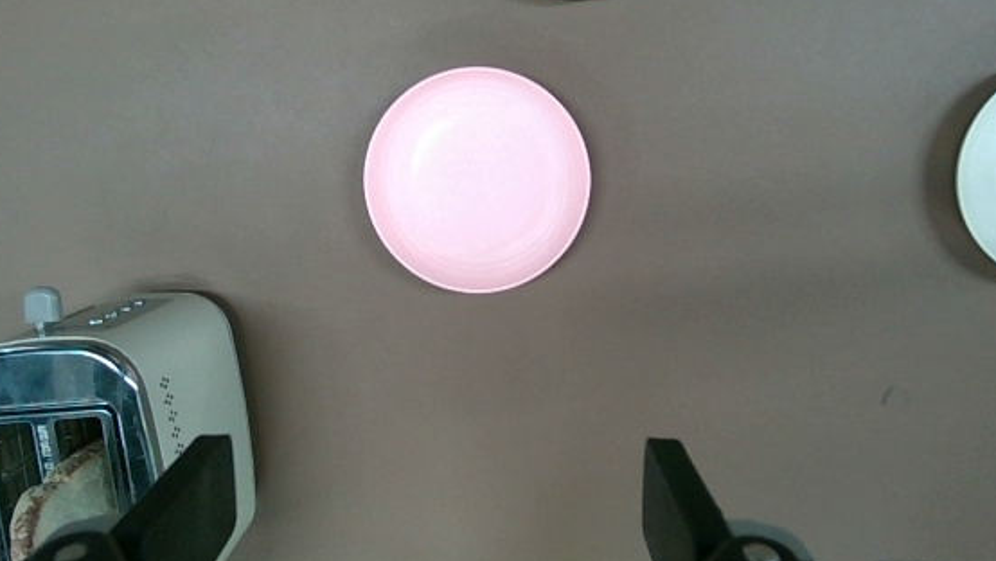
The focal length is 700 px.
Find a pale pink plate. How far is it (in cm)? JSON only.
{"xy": [477, 178], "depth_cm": 63.6}
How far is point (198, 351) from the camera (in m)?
0.571
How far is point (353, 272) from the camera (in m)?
0.649
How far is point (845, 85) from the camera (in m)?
0.614
